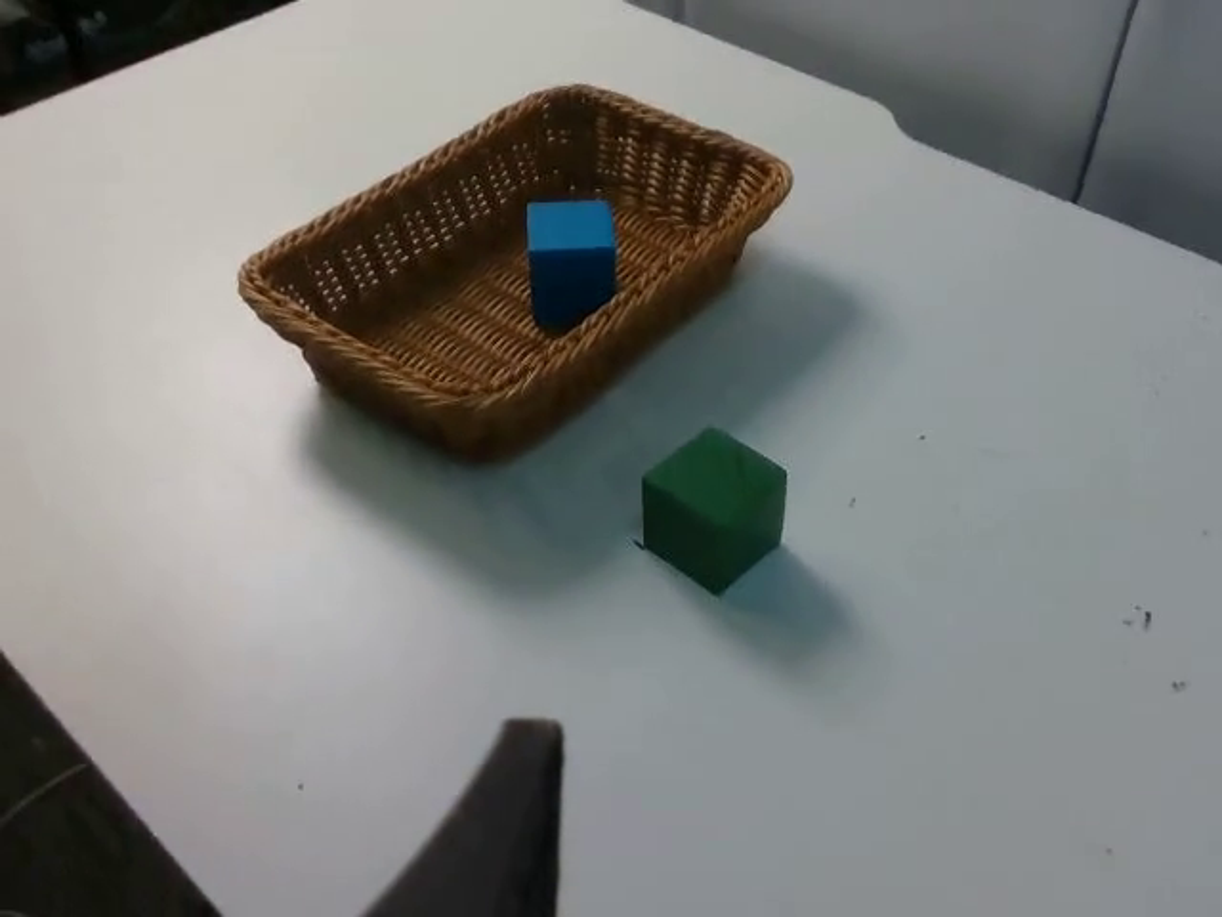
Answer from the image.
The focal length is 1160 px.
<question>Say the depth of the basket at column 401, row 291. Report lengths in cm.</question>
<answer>I'd estimate 71.3 cm.</answer>
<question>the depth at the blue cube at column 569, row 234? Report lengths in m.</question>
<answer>Roughly 0.660 m from the viewpoint.</answer>
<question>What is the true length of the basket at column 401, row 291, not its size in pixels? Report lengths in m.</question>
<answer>0.292 m, roughly.</answer>
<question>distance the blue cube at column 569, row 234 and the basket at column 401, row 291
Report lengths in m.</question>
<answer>Straight line: 0.119 m.</answer>
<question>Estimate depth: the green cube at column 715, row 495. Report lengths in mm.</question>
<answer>534 mm from the camera.</answer>
